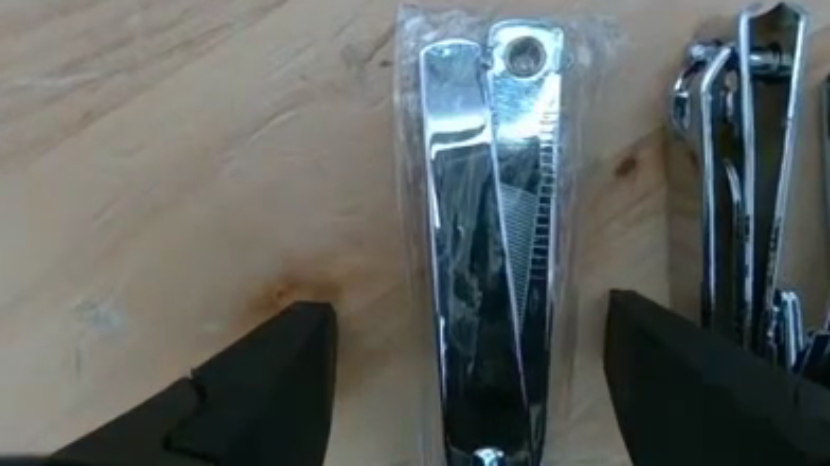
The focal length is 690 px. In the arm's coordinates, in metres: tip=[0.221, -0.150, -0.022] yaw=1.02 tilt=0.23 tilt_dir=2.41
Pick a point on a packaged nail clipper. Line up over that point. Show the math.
Packaged nail clipper: pixel (485, 284)
Going straight down, the gripper lands at: (467, 315)
Error right in the image ~ 0.001 m
Error up in the image ~ 0.009 m
Image right, in the arm's axes = (cos(yaw), sin(yaw)) = (cos(1.02), sin(1.02)) = (0.523, 0.852)
Image up, in the arm's axes = (-sin(yaw), cos(yaw)) = (-0.852, 0.523)
Move = error right * image right + error up * image up = 0.001 * (0.523, 0.852) + 0.009 * (-0.852, 0.523) = (-0.007, 0.006) m
Goal = tip + move = (0.221, -0.150) + (-0.007, 0.006) = (0.214, -0.144) m
Distance to move = sqrt((-0.007)**2 + 0.006**2) = 0.009 m
Lined up already (within 0.02 m)? 0.009 < 0.02, so yes
